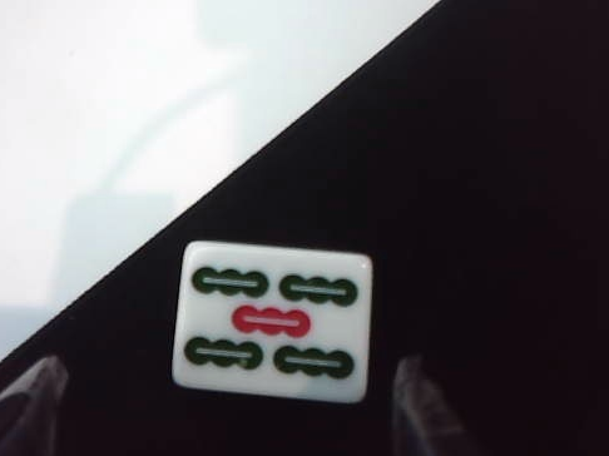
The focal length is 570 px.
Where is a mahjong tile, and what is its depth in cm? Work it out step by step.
Pixel: (273, 322)
Edges: (267, 395), (279, 247)
Apparent size = √((279 − 267)² + (395 − 247)²) = 148 px
True size ≈ 3.3 cm
Depth = focal length × true size / apparent size = 570 × 3.3 / 148 = 12.7 cm
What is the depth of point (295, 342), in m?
0.127
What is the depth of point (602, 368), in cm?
14.1
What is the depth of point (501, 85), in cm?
15.3
